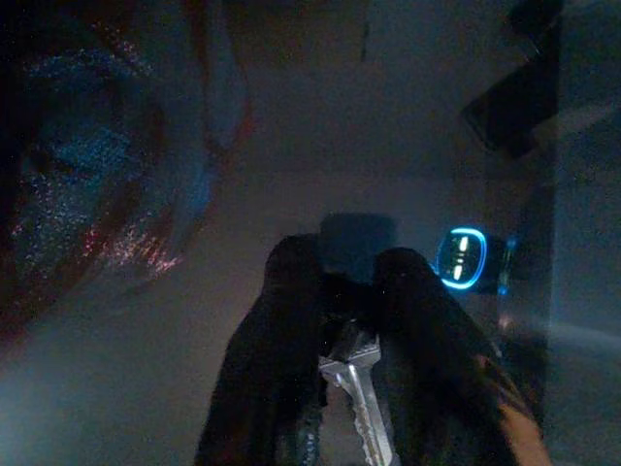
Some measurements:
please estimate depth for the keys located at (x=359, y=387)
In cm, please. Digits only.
9

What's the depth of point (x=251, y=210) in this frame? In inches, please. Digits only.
5

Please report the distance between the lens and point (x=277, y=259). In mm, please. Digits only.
87

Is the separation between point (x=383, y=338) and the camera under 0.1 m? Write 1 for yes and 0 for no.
1

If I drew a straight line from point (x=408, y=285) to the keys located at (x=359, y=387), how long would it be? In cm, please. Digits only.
3

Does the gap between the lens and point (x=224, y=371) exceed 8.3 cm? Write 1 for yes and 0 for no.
0

